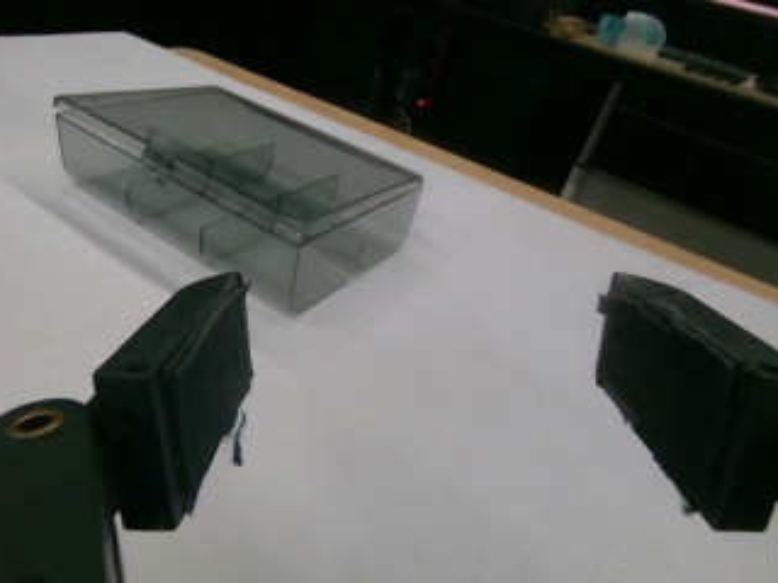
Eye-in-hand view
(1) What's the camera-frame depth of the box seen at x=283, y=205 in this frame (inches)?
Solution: Maybe 9.8 inches.
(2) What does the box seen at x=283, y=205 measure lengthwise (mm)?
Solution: Maybe 209 millimetres.
